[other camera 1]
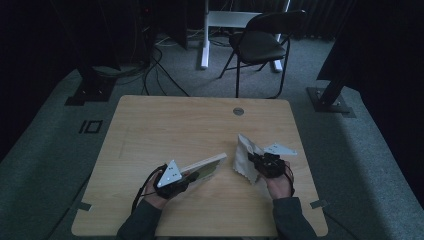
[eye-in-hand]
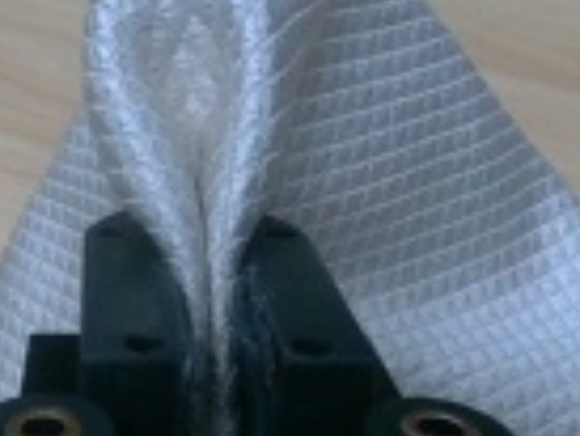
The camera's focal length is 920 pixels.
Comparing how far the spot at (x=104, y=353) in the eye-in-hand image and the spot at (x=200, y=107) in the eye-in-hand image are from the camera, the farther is the spot at (x=200, y=107) in the eye-in-hand image.
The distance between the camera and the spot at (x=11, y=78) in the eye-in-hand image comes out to 27.4 cm.
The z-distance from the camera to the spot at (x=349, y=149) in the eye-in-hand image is 13.4 cm.
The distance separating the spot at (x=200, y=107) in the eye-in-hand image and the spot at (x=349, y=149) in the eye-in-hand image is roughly 3.7 cm.
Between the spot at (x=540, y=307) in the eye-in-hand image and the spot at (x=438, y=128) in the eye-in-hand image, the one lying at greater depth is the spot at (x=540, y=307) in the eye-in-hand image.
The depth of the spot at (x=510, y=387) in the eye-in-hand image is 16.0 cm.
